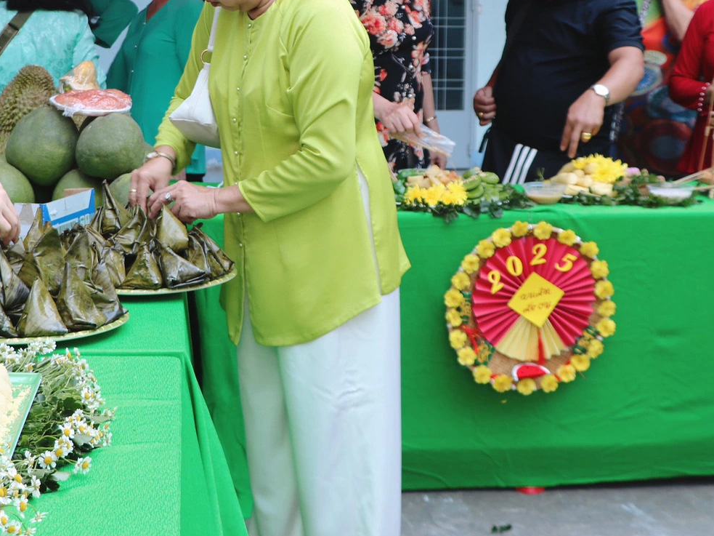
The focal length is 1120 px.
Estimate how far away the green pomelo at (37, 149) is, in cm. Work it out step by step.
Edges: (66, 117), (21, 171)
Real span ≈ 19.2 cm
Span in pixels = √((66 − 21)² + (171 − 117)²) = 70 px
Depth = focal length × real span ÷ span in pixels = 1120 × 19.2 ÷ 70 = 307.2 cm
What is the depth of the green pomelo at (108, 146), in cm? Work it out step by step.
Edges: (75, 148), (149, 148)
Real span ≈ 19.6 cm
Span in pixels = 149 − 75 = 74 px
Depth = focal length × real span ÷ span in pixels = 1120 × 19.6 ÷ 74 = 296.6 cm
